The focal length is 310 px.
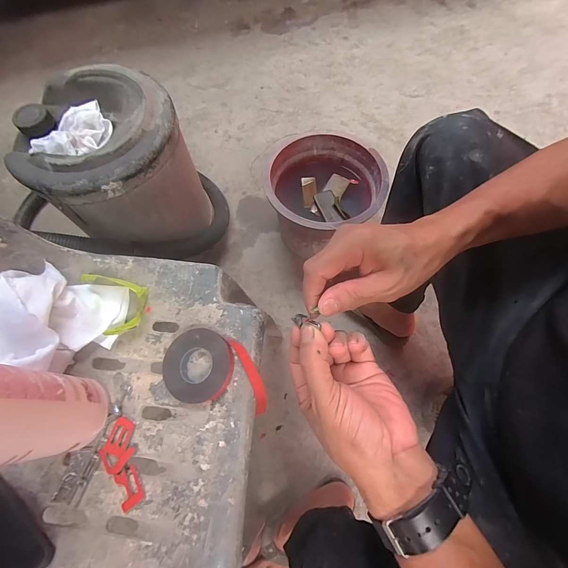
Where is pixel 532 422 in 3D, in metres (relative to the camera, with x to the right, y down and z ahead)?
(0.226, 0.126, 0.279)

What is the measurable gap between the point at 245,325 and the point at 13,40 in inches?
61.22

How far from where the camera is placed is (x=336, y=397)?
0.225m

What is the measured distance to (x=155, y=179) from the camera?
0.542m

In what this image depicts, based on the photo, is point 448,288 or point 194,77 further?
point 194,77

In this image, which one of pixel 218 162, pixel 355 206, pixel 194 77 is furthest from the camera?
pixel 194 77

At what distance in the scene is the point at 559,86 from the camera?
105.0 centimetres

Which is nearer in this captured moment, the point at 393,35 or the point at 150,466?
the point at 150,466

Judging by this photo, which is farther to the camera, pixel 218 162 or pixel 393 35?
pixel 393 35

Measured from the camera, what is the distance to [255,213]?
0.900m

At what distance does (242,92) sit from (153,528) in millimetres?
1205

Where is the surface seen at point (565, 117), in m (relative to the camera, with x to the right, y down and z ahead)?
(0.924, -0.548, 1.008)

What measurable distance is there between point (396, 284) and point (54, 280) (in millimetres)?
388

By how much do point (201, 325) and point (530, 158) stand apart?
40.0cm

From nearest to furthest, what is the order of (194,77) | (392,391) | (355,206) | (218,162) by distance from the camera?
(392,391), (355,206), (218,162), (194,77)

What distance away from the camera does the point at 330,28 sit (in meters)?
1.192

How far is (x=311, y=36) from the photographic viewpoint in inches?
46.53

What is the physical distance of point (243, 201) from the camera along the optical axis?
915 millimetres

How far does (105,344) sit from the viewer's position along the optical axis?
0.386 metres

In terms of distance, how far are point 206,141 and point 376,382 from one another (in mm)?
985

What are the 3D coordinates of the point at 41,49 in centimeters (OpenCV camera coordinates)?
(-91.5, -88.7, 116.0)

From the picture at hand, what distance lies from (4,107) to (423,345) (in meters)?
1.491

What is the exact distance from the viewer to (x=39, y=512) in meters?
0.318
